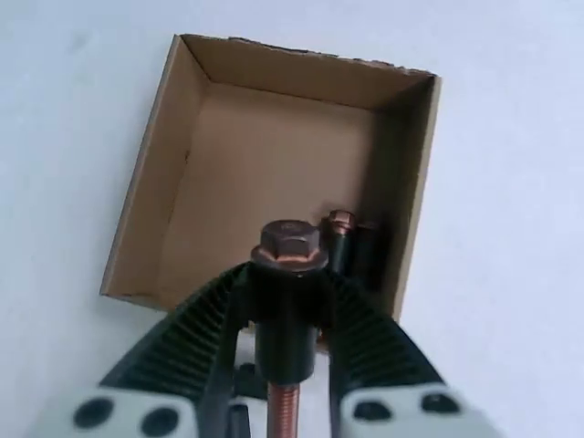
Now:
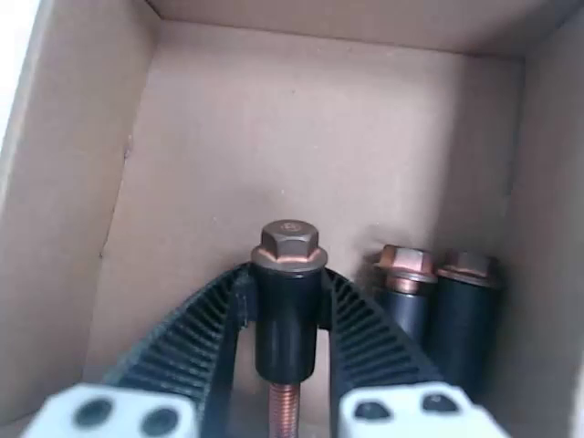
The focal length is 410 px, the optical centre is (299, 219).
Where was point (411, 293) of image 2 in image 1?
[343, 234]
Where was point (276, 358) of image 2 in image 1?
moved
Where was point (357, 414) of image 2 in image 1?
on the gripper
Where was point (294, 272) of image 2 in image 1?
moved
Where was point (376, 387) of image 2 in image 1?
on the gripper
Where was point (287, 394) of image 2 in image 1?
moved
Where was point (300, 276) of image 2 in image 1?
moved
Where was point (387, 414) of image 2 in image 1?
on the gripper
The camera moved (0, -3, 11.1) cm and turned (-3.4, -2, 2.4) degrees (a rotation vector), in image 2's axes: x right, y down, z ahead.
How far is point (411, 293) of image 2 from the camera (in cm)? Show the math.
Match in image 1: (343, 234)
Lens distortion: small
Without the rotation = (343, 234) rotated by (3.4, 2, -2.4) degrees = (358, 208)
Disparity in y = 208 - 293 = -85 px
Pixels from centre = 208 - 219 = -11 px
Depth = (focal length * move down - pixels from centre * move ahead) / disparity = (410 * (-3) - (-11) * 11.1) / (-85) = (-1230 - (-122.1)) / (-85) = -1107.9 / (-85) = 13.0 cm
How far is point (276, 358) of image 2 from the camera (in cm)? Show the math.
Match in image 1: it moved, so can't triangulate
Depth: about 12.7 cm
